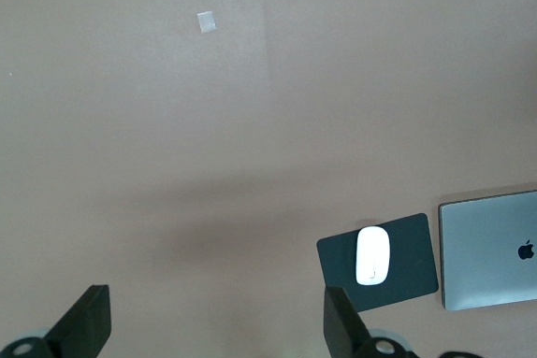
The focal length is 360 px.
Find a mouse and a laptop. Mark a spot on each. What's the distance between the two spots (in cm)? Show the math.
Mouse: at (373, 254), depth ≈ 64.8 cm
Laptop: at (490, 248), depth ≈ 66.3 cm
Difference in the image plane ≈ 22.3 cm
Depth difference = 66.3 − 64.8 = 1.5 cm
Distance = √(difference in the image plane² + depth difference²) = √(22.3² + 1.5²) = 22.4 cm
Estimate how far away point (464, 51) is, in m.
0.603
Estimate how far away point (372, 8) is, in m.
0.586
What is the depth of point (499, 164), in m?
0.641
